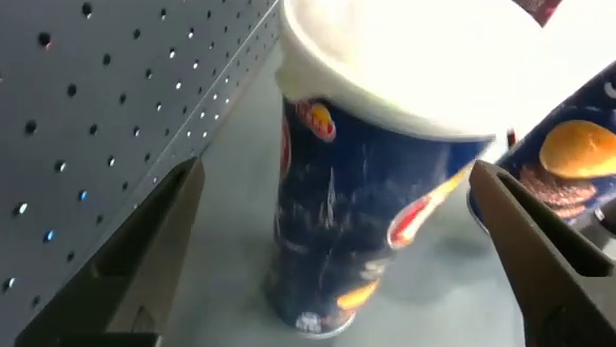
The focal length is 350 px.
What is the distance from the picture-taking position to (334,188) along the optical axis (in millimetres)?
111

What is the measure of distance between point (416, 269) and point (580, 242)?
18.5cm

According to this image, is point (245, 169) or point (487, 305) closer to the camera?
point (487, 305)

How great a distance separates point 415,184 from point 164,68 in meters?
0.188

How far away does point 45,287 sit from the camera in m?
0.179

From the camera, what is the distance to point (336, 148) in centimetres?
10.0

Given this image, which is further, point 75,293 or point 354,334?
point 354,334

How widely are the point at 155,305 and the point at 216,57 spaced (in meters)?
0.251

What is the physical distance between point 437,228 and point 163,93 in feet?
0.759

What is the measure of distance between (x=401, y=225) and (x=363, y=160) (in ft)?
0.115

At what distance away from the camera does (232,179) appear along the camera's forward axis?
0.299m

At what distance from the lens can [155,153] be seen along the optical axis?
0.240 m

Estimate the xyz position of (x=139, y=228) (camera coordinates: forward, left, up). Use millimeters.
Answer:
(91, 44, -15)

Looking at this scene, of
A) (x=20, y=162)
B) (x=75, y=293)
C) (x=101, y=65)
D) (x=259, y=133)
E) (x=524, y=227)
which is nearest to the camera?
(x=75, y=293)

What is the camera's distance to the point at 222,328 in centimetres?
22.5

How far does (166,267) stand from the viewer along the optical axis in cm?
9.3

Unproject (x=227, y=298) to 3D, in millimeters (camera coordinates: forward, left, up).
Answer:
(237, 55, -87)

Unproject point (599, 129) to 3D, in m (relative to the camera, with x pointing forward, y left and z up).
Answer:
(0.193, -0.164, 0.024)

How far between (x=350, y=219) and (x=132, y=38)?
6.21 inches

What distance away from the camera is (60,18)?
0.148 metres

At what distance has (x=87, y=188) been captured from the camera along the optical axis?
189 millimetres

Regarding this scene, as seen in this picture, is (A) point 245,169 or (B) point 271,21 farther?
(B) point 271,21

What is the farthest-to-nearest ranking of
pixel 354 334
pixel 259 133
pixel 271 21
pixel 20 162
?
pixel 271 21, pixel 259 133, pixel 354 334, pixel 20 162
